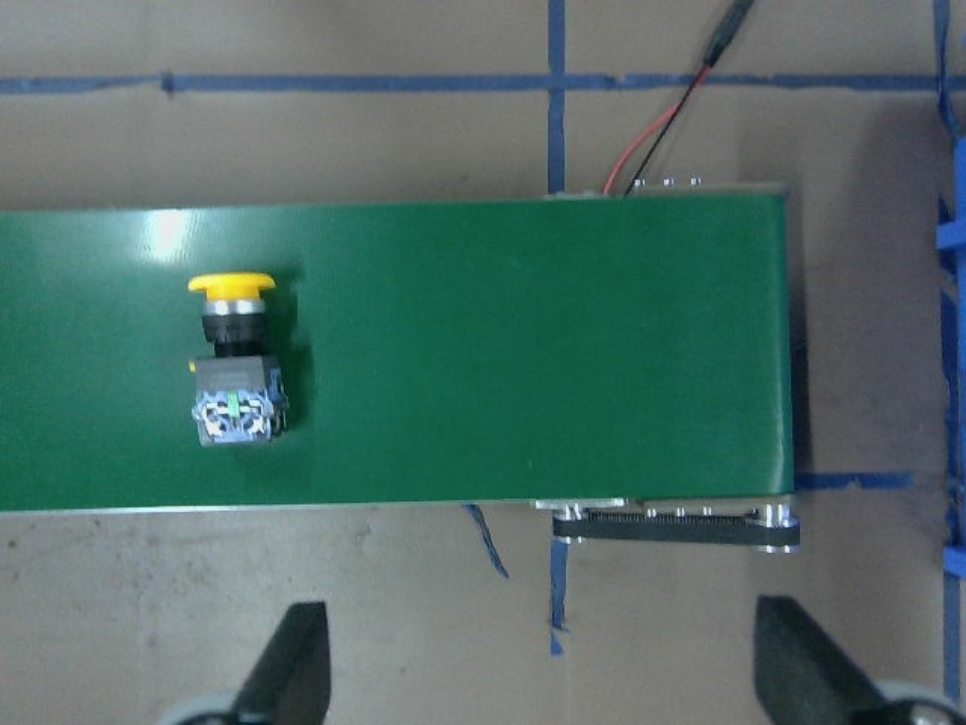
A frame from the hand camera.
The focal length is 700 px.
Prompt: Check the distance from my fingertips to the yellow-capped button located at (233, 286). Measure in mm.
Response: Looks like 244 mm.

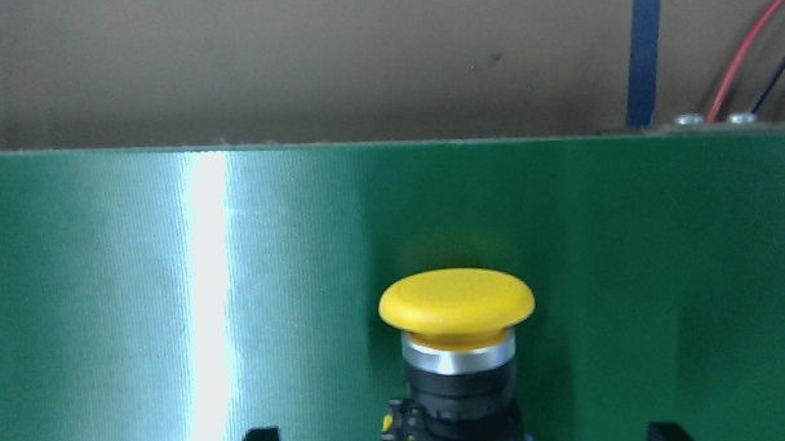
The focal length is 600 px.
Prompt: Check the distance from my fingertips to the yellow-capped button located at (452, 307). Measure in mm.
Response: Looks like 37 mm.

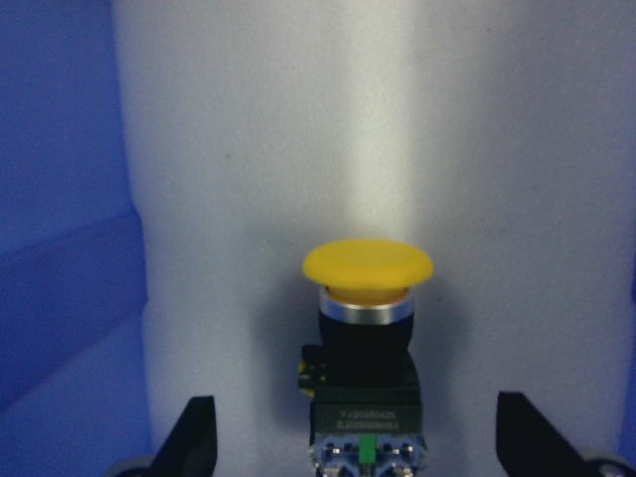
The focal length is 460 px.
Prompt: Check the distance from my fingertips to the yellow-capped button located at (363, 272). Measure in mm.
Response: Looks like 53 mm.

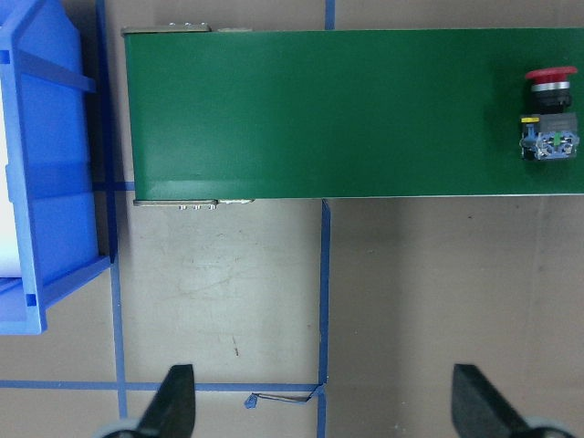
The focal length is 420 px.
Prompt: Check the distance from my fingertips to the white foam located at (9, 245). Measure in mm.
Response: Looks like 427 mm.

